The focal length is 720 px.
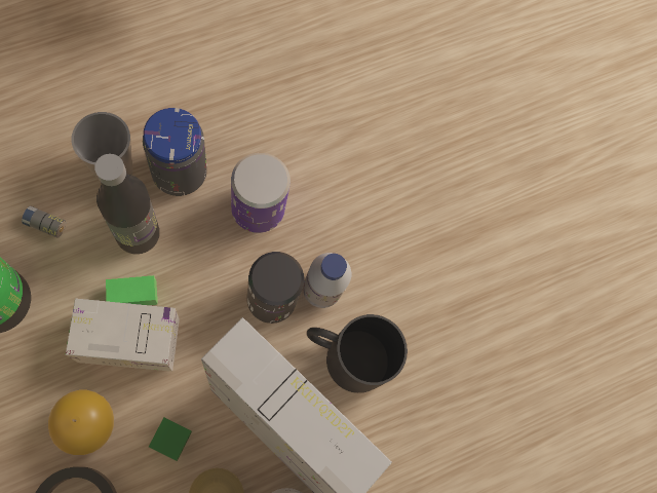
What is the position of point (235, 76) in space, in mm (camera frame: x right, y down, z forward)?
(-136, -248, 1053)

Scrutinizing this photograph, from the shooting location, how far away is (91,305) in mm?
860

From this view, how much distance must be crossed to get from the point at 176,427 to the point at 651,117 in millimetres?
825

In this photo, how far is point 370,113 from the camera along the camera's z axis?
1.062m

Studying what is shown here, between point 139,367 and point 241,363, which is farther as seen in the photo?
point 139,367

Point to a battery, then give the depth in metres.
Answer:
[43,222], 0.931 metres

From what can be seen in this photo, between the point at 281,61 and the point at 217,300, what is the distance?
0.372 meters

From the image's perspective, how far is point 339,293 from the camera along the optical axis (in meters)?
0.899

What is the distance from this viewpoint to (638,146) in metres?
1.101

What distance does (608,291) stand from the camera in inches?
40.54

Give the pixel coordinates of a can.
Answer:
(274, 287)

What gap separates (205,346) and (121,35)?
0.476 meters

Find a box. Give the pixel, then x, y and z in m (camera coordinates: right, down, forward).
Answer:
(291,414), at (-0.033, 0.146, 0.630)

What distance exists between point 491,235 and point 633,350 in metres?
0.245

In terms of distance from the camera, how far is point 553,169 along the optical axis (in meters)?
1.073

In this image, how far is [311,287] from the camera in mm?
905

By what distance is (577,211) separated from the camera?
105.9cm

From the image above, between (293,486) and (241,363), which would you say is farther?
(293,486)

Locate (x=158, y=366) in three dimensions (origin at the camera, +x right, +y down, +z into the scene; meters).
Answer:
(-0.208, 0.147, 0.878)
